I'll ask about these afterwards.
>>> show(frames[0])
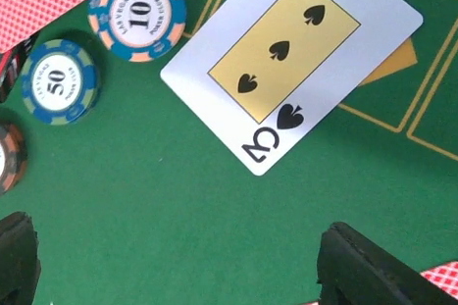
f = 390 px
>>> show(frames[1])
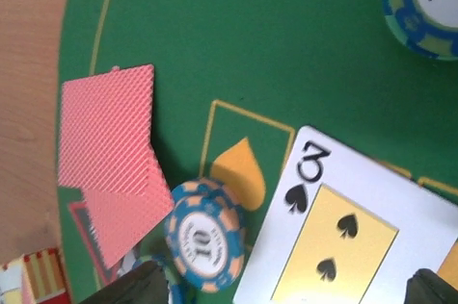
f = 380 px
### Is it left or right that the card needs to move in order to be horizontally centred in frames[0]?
Left.

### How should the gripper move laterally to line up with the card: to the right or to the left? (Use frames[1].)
Right.

